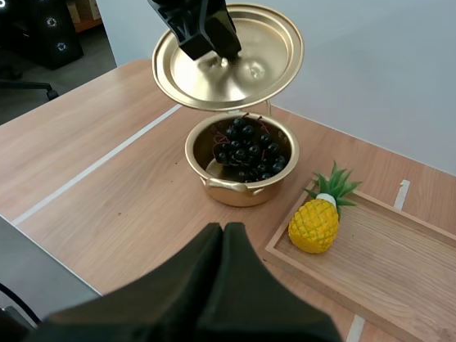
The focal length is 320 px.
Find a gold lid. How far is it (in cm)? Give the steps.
Location: (208, 82)
Edge pixels: (161, 89), (298, 30)
Apparent span = sqrt((298 - 161)^2 + (89 - 30)^2) = 149 px
Real span: about 17.2 cm
Distance from the camera = focal length * real span / apparent span = 320 * 17.2 / 149 = 36.9 cm
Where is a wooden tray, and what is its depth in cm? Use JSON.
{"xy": [416, 280], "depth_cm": 39.3}
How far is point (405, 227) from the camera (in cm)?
45.0
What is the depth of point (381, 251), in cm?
42.1
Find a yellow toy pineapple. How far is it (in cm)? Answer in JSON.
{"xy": [313, 225], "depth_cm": 37.9}
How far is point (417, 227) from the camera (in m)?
0.444
